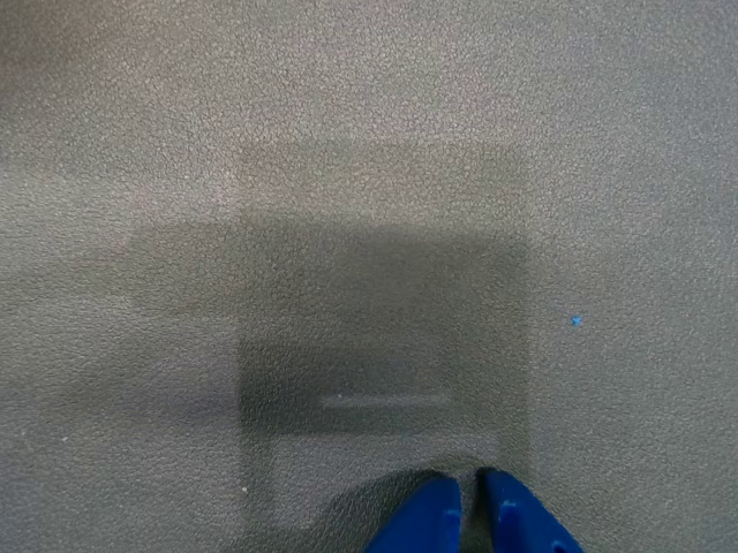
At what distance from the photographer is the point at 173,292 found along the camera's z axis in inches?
3.42

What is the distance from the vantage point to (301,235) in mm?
88

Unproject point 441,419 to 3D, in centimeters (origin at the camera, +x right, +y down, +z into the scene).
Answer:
(1.7, 3.1, 9.0)

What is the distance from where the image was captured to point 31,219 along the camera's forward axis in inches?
3.36

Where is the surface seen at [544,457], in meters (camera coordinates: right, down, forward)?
(0.040, 0.040, 0.091)

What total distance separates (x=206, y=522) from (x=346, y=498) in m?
0.031

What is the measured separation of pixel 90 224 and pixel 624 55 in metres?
0.125

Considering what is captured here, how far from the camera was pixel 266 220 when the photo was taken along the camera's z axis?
8.8 centimetres

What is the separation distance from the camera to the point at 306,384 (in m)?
0.088

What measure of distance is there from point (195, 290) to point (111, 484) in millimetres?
46

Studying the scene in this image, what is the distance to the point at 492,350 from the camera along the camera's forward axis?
0.090 metres

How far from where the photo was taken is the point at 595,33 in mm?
92

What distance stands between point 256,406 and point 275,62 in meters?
0.075

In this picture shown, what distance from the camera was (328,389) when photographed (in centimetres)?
8.9

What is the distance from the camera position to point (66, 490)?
0.283ft

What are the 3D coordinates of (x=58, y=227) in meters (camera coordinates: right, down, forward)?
(-0.066, -0.012, 0.086)

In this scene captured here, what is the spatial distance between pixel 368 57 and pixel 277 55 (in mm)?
20

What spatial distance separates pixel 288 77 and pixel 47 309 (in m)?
0.072
